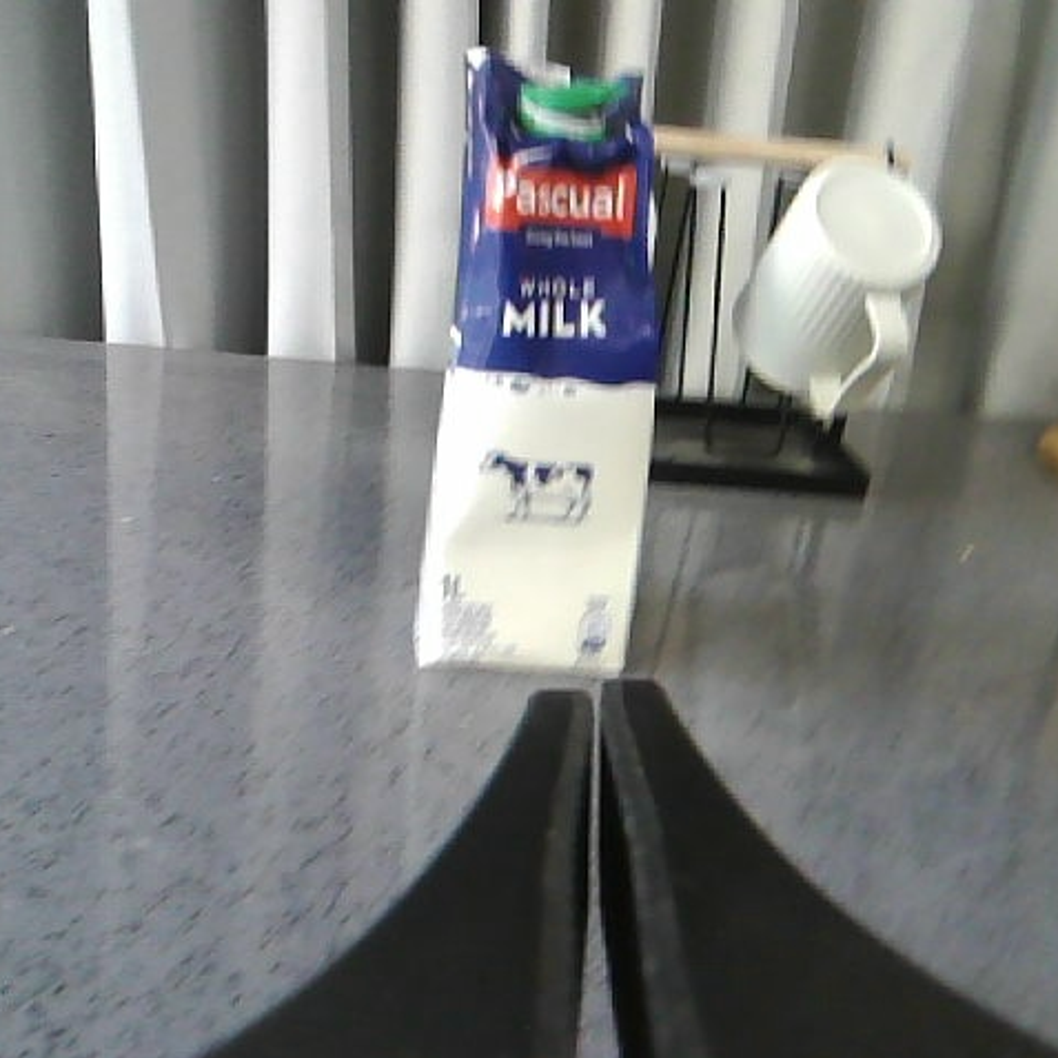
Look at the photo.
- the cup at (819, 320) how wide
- 8 cm.
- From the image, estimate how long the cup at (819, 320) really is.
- 12 cm.
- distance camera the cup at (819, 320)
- 55 cm.
